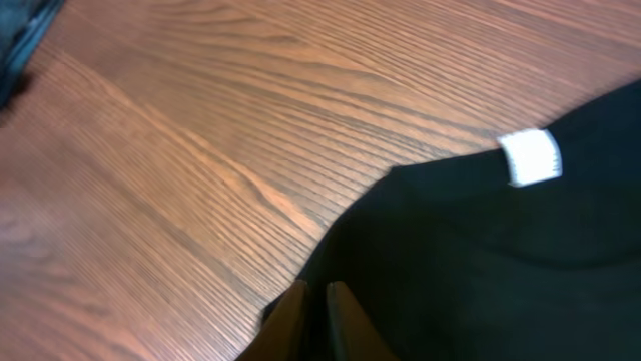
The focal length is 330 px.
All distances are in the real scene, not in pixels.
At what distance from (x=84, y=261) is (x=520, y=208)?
0.352 m

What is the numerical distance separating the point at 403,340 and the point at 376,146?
0.445 feet

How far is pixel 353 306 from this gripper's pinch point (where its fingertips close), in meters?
0.023

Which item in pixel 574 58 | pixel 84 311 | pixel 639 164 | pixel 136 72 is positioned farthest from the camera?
pixel 136 72

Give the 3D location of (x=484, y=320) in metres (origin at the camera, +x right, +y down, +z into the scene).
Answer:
(0.106, 0.089, 0.204)

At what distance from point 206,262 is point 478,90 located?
0.247 m

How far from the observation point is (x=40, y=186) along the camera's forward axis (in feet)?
1.032

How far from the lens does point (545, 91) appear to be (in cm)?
22.8

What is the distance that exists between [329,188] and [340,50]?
116 mm

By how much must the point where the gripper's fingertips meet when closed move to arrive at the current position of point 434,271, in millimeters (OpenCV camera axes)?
(78, 27, 122)

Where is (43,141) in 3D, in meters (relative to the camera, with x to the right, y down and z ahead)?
(-0.277, -0.038, 0.325)

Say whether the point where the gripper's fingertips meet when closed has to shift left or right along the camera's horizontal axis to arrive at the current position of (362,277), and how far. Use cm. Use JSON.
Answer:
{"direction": "right", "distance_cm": 3.1}

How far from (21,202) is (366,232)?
0.336m

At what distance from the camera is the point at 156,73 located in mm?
310

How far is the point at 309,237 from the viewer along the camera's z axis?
0.245m

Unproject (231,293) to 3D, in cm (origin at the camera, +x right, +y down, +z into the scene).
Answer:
(-6.6, 8.8, 25.0)

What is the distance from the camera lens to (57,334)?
0.278m

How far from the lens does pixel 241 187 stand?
26.6 cm

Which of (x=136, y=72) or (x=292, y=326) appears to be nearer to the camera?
(x=292, y=326)

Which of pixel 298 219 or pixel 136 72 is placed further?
pixel 136 72

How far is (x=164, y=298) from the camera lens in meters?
0.262

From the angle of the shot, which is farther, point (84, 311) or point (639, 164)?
point (84, 311)

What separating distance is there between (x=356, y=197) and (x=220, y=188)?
0.369ft

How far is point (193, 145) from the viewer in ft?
0.932

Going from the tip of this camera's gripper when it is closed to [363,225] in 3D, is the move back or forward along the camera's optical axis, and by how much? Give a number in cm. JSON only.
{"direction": "forward", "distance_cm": 14.0}

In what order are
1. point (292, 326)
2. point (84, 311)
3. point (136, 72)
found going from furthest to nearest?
point (136, 72)
point (84, 311)
point (292, 326)

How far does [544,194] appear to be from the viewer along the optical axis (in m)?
0.209
